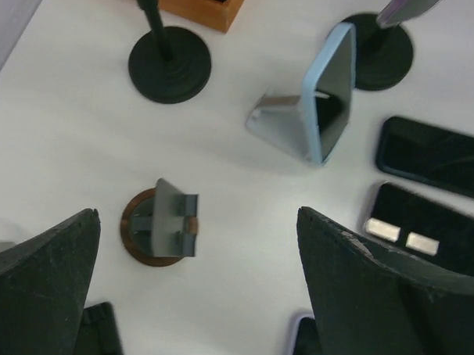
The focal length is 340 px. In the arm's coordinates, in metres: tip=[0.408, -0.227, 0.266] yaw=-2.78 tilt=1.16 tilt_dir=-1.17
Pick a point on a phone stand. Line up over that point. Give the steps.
Phone stand: pixel (160, 221)
Where the gripper would land: (219, 249)
Error right in the image ≈ -0.046 m
Error up in the image ≈ 0.019 m
Image right, in the arm's axes = (cos(yaw), sin(yaw)) = (cos(-2.78), sin(-2.78)) = (-0.935, -0.354)
Image up, in the arm's axes = (-sin(yaw), cos(yaw)) = (0.354, -0.935)
Move = error right × image right + error up × image up = -0.046 × (-0.935, -0.354) + 0.019 × (0.354, -0.935) = (0.050, -0.001) m
Target = tip + move = (0.408, -0.227) + (0.050, -0.001) = (0.458, -0.228) m
Distance to move = √(0.050² + (-0.001)²) = 0.050 m
Lined up already (within 0.02 m)? 0.050 ≥ 0.02, so no
